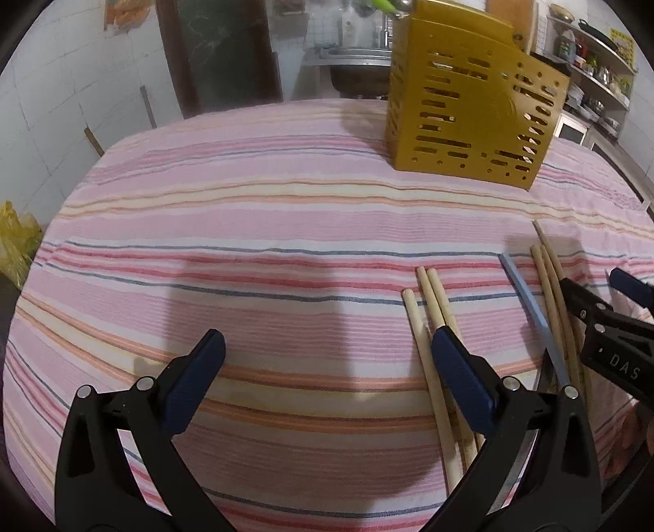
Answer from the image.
- How much extra distance from the camera does the spot at (314,308) have compared with the spot at (341,460)? I need it in cm.
= 4.5
- How much extra distance from the camera does the spot at (449,102) have compared with the spot at (407,396)? I need it in cm.
= 4.7
- How much extra distance from the camera does the spot at (132,124) have compared with the spot at (304,268)? I need it in cm.
= 85.5
